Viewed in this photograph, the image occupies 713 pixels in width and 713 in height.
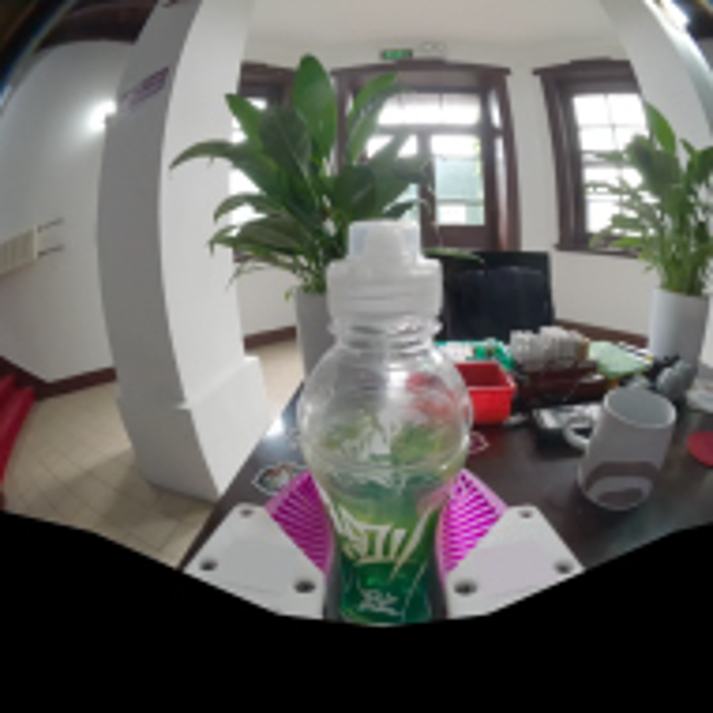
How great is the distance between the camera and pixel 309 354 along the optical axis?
1.693 ft

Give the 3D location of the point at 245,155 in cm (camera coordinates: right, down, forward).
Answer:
(-16.5, -28.0, 38.4)

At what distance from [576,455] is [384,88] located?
1.783ft

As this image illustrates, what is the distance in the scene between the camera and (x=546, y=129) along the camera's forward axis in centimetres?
236.3

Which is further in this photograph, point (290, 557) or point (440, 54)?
point (440, 54)

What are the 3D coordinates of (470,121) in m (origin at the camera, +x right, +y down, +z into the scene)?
(1.236, -2.609, 2.802)

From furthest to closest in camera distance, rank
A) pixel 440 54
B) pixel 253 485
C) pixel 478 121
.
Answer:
pixel 478 121
pixel 440 54
pixel 253 485

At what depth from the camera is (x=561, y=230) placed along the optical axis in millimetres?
2704

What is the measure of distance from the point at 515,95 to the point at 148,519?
4.433 meters

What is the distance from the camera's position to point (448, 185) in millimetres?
3183

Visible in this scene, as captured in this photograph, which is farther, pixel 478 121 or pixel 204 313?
pixel 478 121

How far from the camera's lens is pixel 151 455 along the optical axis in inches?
46.59

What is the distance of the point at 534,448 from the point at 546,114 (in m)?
3.735

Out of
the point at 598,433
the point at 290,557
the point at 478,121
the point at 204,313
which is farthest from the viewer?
the point at 478,121

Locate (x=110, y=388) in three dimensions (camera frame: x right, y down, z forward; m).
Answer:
(-2.256, 0.347, 2.329)

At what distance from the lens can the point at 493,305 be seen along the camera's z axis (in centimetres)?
88.8

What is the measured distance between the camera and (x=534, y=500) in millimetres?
252

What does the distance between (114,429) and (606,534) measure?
94.81 inches

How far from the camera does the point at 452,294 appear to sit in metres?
0.929

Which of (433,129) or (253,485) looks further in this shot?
(433,129)

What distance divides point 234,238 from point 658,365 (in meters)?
0.714

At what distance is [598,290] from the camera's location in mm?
2552

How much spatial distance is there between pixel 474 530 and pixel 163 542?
52.79 inches
